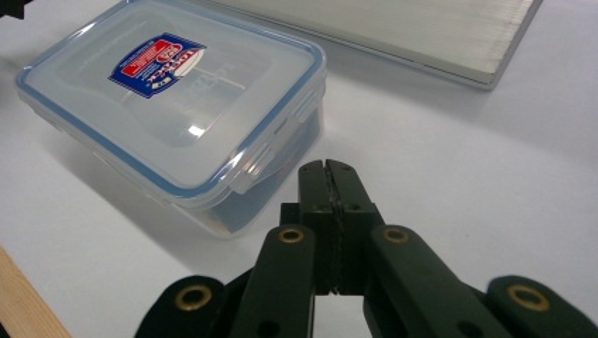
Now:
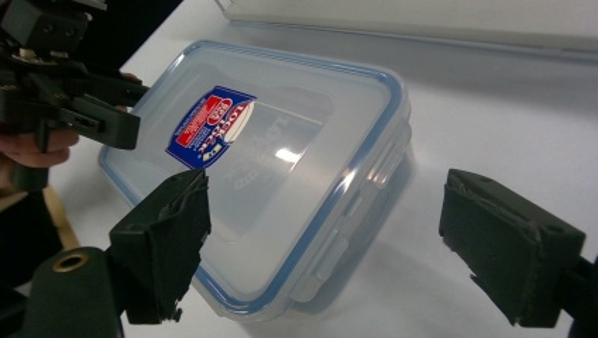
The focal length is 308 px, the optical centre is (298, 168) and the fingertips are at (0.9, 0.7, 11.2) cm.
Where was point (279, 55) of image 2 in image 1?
[225, 19]
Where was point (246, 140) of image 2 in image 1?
[194, 77]
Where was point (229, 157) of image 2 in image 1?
[178, 88]
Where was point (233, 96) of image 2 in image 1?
[183, 43]
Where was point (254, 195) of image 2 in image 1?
[201, 115]
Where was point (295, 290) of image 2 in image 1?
[233, 182]
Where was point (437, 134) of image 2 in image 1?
[341, 108]
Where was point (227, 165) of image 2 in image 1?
[176, 94]
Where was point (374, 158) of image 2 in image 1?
[297, 100]
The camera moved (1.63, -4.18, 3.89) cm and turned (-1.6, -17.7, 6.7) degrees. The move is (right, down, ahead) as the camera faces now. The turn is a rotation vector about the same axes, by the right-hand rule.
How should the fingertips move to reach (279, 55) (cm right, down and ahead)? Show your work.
Same point in image 1: (225, 19)
Lens distortion: small
Without the rotation = (225, 19) rotated by (1.6, 17.7, -6.7) degrees = (304, 17)
Disparity in y = 17 - 55 = -38 px
Pixels from centre = 17 - 168 = -151 px
Depth = (focal length · move down - pixels from centre · move ahead) / disparity = (308 · (-4.18) - (-151) · 3.89) / (-38) = (-1287.44 - (-587.39)) / (-38) = -700.05 / (-38) = 18.4 cm
Right of the camera = (x - centre x) · depth / focal length = (279 - 298) · 18.4 / 308 = -1.1 cm
Down from the camera = (y - centre y) · depth / focal length = (55 - 168) · 18.4 / 308 = -6.8 cm
From the fingertips = (right, down, depth) - fingertips = (-1.1, -6.8, 18.4) - (0.9, 0.7, 11.2) = (-2.0, -7.5, 7.2) cm
Is that point where the fingertips would close? no
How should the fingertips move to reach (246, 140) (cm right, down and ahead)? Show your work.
Same point in image 1: (194, 77)
Lens distortion: small
Without the rotation = (194, 77) rotated by (1.6, 17.7, -6.7) degrees = (283, 80)
Disparity in y = 80 - 140 = -60 px
Pixels from centre = 80 - 168 = -88 px
Depth = (focal length · move down - pixels from centre · move ahead) / disparity = (308 · (-4.18) - (-88) · 3.89) / (-60) = (-1287.44 - (-342.32)) / (-60) = -945.12 / (-60) = 15.8 cm
Right of the camera = (x - centre x) · depth / focal length = (246 - 298) · 15.8 / 308 = -2.7 cm
Down from the camera = (y - centre y) · depth / focal length = (140 - 168) · 15.8 / 308 = -1.4 cm
From the fingertips = (right, down, depth) - fingertips = (-2.7, -1.4, 15.8) - (0.9, 0.7, 11.2) = (-3.6, -2.1, 4.6) cm
Is that point where the fingertips would close? no
